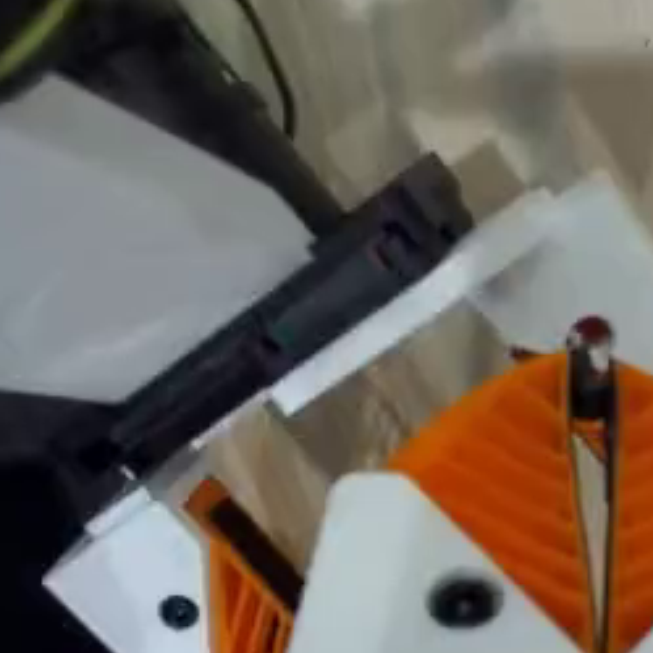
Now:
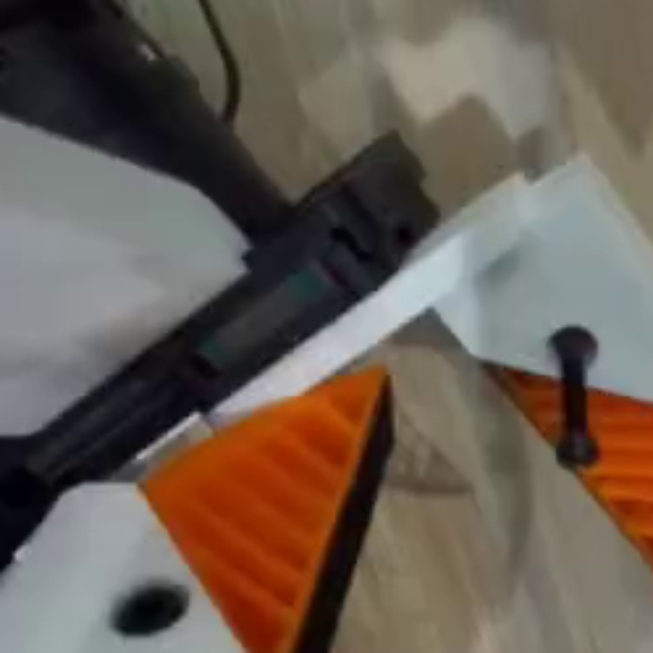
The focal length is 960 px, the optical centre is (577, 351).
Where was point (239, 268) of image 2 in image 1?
[306, 256]
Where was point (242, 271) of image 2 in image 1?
[308, 258]
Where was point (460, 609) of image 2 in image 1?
hidden
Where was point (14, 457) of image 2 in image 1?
[101, 426]
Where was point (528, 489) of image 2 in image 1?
hidden
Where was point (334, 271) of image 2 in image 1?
[387, 260]
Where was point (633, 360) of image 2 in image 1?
[647, 345]
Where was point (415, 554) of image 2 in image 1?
hidden
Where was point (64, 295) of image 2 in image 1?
[167, 256]
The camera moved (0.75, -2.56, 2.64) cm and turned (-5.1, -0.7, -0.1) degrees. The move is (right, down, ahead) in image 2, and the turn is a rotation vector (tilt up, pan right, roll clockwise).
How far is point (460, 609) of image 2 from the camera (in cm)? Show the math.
In image 1: hidden, so can't triangulate
Estimated depth ≈ 43.2 cm
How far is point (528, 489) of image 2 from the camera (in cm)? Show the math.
In image 1: hidden, so can't triangulate
Estimated depth ≈ 41.0 cm
